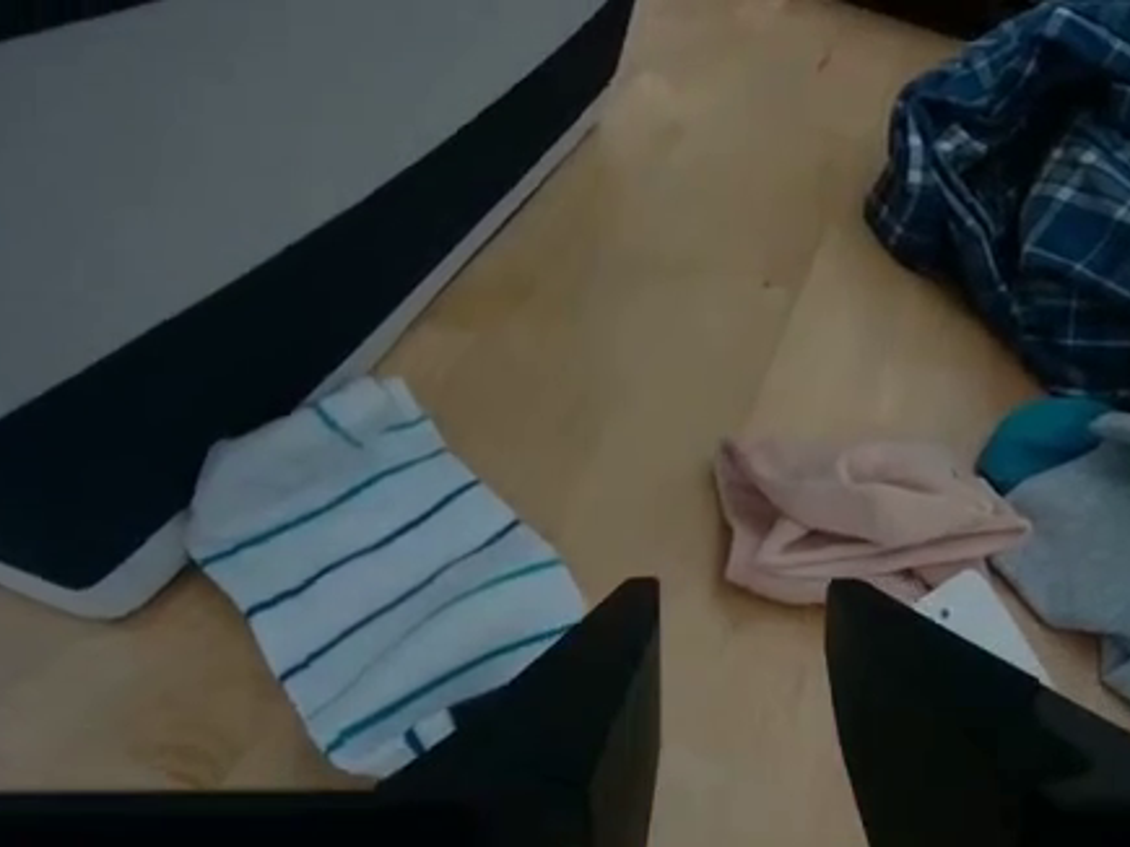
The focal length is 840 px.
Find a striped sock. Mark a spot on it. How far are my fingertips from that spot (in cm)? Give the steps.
Where the fingertips would meet: pixel (750, 623), depth ≈ 11.0 cm
Striped sock: pixel (364, 572), depth ≈ 24.1 cm
Ahead = object depth - fingertip depth = 24.1 - 11.0 = 13.1 cm
Right of the fingertips ≈ -9.8 cm
Down from the fingertips ≈ 0.9 cm
Distance = sqrt(ahead^2 + right^2 + down^2) = sqrt(13.1^2 + (-9.8)^2 + 0.9^2) = 16.4 cm
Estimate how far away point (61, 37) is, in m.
0.122
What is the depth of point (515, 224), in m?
0.362
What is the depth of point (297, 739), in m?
0.211
